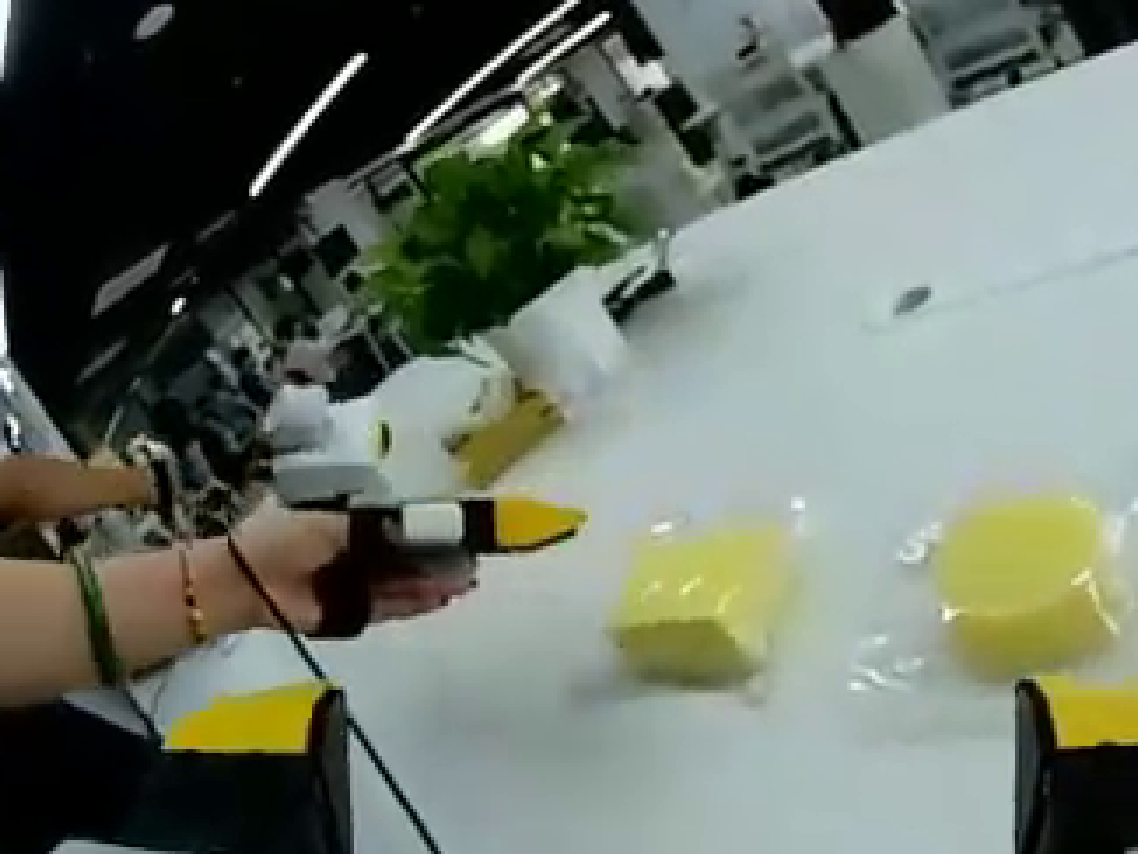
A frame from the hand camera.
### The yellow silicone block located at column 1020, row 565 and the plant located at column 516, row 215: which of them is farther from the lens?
The plant

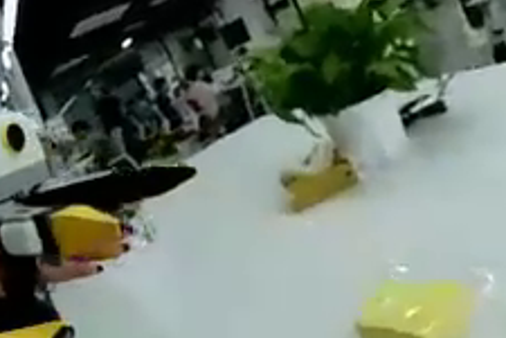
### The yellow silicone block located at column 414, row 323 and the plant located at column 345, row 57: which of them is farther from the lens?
The plant

